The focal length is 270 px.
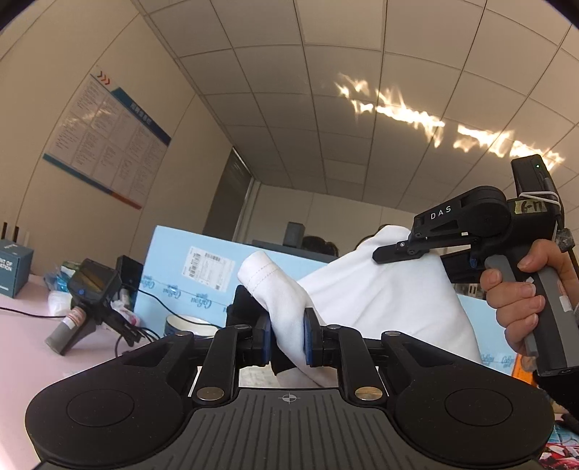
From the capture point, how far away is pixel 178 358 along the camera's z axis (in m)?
0.075

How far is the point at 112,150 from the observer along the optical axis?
5.583 ft

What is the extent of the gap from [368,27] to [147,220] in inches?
97.55

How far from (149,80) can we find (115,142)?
0.656 meters

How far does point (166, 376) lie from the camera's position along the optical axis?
0.209 feet

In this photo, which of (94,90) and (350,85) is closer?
(94,90)

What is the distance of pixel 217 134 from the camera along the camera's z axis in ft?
10.183

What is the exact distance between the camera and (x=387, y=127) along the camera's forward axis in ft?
7.819

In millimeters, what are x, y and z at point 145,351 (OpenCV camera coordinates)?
(-49, 34, 78)

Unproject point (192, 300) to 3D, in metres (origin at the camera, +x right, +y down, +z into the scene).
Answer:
(-0.229, 0.119, 0.591)

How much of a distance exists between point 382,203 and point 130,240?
3.714m

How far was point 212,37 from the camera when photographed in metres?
1.647

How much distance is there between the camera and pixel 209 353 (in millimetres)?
80

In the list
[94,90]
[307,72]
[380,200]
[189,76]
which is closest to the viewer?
[94,90]

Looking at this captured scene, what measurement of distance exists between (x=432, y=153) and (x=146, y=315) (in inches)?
116.52

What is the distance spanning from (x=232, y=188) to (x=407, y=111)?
267.1 centimetres

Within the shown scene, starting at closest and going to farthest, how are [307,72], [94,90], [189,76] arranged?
[94,90]
[307,72]
[189,76]

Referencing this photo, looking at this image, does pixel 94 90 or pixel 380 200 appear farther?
pixel 380 200

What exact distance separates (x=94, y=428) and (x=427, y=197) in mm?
4157

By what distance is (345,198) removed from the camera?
4.504 metres

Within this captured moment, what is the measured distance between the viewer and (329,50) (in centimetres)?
162.8

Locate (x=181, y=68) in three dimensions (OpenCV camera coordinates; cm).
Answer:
(-108.4, -179.4, 206.7)

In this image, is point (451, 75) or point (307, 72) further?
point (307, 72)
